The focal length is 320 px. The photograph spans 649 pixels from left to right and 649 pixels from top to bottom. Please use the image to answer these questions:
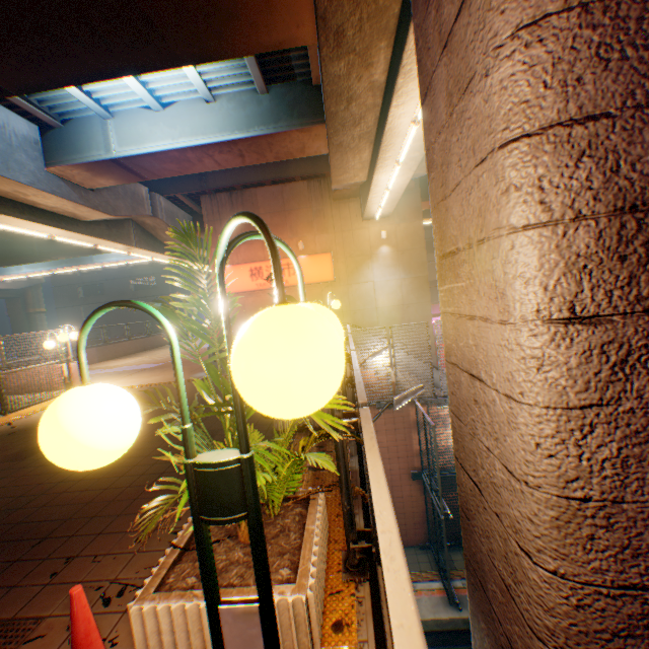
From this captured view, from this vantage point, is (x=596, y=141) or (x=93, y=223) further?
(x=93, y=223)

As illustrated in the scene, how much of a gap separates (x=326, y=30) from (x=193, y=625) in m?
8.03

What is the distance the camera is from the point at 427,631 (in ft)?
27.3

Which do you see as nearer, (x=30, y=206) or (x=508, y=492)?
(x=508, y=492)

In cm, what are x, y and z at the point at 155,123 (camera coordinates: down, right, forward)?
(-669, -561, 1078)

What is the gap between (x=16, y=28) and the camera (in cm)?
596

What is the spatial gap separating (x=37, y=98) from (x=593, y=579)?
49.9ft

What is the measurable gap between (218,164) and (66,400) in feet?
43.8

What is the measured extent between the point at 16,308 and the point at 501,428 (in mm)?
45959

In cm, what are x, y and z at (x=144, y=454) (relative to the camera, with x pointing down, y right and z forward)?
(203, -280, 504)

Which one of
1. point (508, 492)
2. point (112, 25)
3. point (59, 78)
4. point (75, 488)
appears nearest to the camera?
point (508, 492)

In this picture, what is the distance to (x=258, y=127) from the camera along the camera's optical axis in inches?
417

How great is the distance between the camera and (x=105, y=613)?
2326 millimetres

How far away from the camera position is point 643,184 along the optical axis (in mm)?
1264

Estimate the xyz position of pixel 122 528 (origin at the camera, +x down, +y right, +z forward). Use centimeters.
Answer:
(206, -204, 327)

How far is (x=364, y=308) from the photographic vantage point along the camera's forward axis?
1847cm

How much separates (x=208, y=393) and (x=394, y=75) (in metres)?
7.23

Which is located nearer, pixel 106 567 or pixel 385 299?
pixel 106 567

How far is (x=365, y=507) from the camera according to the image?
3535mm

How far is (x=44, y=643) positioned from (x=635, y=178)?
13.7 feet

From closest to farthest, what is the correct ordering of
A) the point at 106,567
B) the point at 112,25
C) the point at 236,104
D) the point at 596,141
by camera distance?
the point at 596,141, the point at 106,567, the point at 112,25, the point at 236,104

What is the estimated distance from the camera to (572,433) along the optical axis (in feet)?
4.60

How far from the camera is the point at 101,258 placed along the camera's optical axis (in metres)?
28.3
